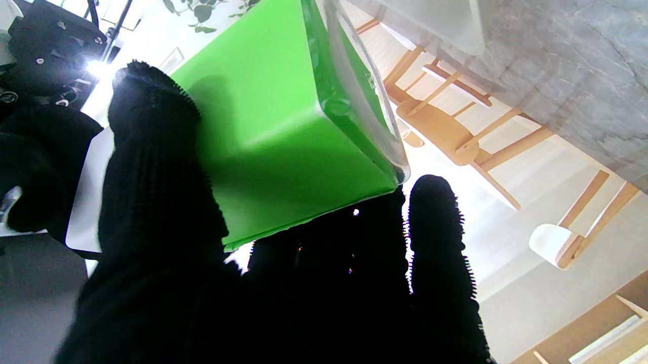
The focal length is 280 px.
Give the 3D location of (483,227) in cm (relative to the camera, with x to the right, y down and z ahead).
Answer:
(23.5, 5.8, 38.7)

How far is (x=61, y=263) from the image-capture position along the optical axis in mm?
1665

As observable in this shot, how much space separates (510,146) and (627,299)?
22.4 centimetres

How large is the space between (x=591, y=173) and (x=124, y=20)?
136.1 cm

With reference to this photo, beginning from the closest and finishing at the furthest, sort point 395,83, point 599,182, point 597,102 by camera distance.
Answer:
point 597,102 → point 599,182 → point 395,83

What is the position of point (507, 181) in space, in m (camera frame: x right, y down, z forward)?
(0.275, -0.006, 0.397)

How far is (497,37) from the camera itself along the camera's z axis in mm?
309

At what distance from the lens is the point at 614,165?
33.3 centimetres

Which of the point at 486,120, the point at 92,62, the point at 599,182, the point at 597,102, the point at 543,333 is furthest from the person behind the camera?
the point at 486,120

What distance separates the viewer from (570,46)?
23.3cm

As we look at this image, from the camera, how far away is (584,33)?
210 mm

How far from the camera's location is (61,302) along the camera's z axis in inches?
58.43

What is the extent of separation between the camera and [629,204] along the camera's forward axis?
33.3 centimetres

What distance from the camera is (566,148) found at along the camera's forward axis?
0.382 meters

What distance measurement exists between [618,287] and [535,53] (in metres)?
0.281

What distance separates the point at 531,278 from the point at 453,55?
1.147 ft

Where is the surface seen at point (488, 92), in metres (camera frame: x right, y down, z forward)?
(0.284, -0.155, 0.456)

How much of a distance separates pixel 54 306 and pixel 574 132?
2186mm

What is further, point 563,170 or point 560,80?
point 563,170

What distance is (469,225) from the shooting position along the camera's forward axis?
0.396 m

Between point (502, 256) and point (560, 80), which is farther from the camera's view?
point (502, 256)

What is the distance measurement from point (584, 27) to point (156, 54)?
1.146 m

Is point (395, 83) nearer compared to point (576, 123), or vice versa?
point (576, 123)
